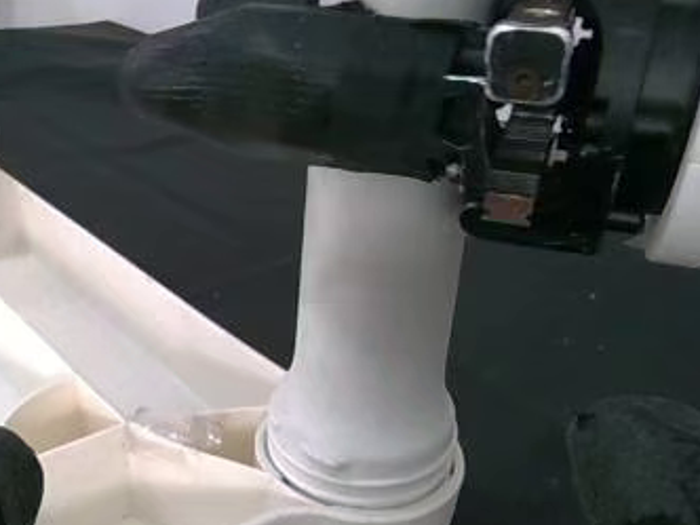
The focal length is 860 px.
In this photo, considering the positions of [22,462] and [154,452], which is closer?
[22,462]

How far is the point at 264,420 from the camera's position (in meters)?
0.223

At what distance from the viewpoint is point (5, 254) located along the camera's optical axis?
365 mm

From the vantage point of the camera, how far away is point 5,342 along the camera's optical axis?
0.899ft

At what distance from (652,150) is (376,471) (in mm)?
96

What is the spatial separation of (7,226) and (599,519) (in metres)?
0.341

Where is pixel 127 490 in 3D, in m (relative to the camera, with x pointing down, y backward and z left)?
(0.063, -0.228, 0.061)

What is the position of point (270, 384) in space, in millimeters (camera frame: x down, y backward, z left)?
(36, -243, 23)

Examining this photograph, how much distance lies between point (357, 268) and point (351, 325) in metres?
0.015

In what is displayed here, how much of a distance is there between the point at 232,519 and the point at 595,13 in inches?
5.60

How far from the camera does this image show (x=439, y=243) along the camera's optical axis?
0.182 metres

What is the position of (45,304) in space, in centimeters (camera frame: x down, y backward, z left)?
(1.7, -32.8, 12.0)

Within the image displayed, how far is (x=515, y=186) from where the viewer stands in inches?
5.87

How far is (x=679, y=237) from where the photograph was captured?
149mm

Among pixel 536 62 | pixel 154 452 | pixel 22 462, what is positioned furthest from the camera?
pixel 154 452

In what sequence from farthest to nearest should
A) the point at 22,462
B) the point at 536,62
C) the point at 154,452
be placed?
the point at 154,452 → the point at 536,62 → the point at 22,462

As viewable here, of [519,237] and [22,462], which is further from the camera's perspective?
[519,237]

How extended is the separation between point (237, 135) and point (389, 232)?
0.039 m

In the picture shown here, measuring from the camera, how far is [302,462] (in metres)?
0.204

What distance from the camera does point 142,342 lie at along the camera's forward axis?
0.996 ft

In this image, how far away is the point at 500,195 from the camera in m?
0.151

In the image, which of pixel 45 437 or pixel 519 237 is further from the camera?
pixel 45 437

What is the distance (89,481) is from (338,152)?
0.121 meters
